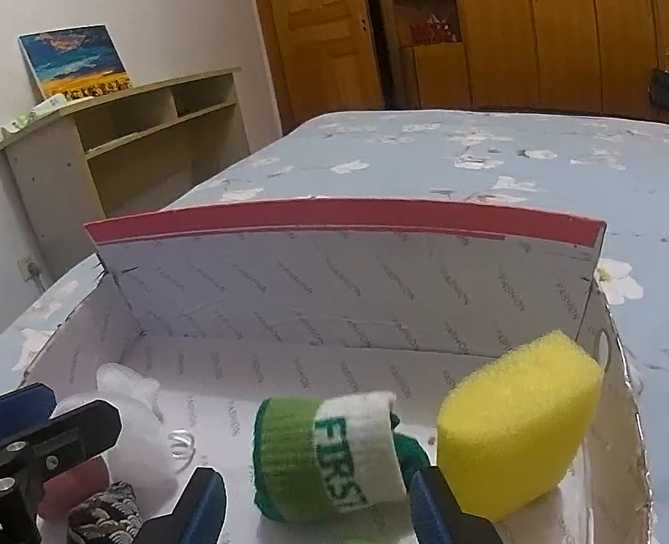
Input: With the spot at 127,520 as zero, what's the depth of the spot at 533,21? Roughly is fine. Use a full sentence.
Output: With the spot at 127,520 set to zero depth, the spot at 533,21 sits at 2.0 m.
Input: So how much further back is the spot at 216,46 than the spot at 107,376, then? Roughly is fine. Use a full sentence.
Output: Depth-wise, the spot at 216,46 exceeds the spot at 107,376 by 2.3 m.
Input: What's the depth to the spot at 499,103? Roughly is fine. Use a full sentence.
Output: In camera coordinates, the spot at 499,103 has a depth of 2.5 m.
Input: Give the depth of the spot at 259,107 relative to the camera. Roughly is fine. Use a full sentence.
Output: In camera coordinates, the spot at 259,107 has a depth of 3.2 m.
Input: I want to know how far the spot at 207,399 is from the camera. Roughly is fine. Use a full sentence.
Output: The photo places the spot at 207,399 at a depth of 0.2 m.
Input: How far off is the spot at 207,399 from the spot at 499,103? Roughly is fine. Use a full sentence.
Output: The estimated distance from the spot at 207,399 to the spot at 499,103 is 2.8 m.
